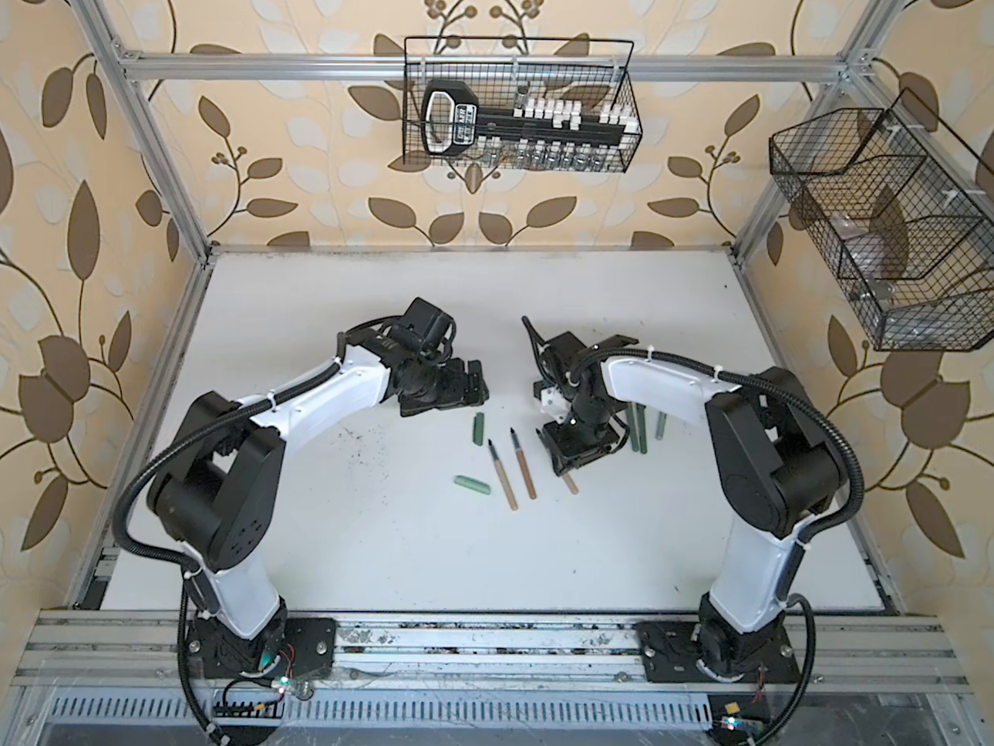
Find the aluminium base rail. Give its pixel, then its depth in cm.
(74, 654), 76.5 cm
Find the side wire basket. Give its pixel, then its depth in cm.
(931, 254), 74.5 cm
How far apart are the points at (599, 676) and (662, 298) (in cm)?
69.7
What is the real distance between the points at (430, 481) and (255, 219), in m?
0.685
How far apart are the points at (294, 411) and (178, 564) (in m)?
0.171
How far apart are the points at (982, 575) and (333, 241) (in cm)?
117.7
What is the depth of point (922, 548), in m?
0.803
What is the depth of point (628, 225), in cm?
122.0
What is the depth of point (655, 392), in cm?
62.9
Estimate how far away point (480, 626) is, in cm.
77.9
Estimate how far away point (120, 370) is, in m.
0.988
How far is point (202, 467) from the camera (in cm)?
50.4
